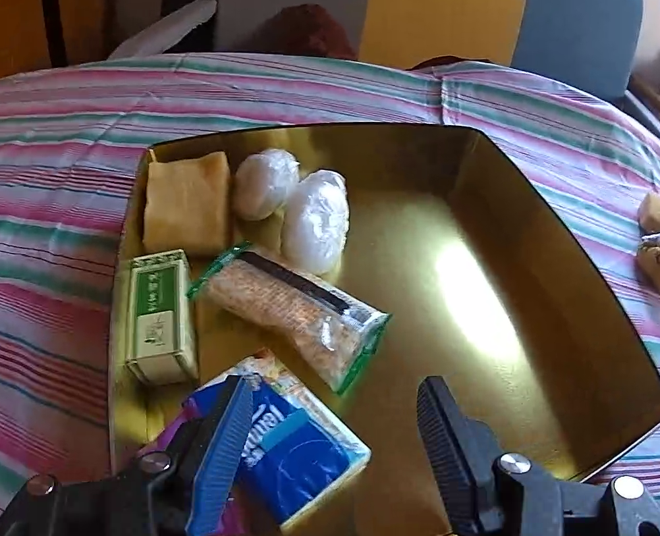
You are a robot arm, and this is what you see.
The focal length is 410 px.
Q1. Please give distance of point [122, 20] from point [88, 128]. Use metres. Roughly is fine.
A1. 1.07 m

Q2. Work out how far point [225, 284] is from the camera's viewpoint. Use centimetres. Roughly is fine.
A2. 21 cm

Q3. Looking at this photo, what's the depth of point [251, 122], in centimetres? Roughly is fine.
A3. 38 cm

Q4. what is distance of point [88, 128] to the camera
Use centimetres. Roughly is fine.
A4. 36 cm

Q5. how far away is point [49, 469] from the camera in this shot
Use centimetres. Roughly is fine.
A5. 16 cm

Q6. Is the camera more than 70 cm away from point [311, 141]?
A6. No

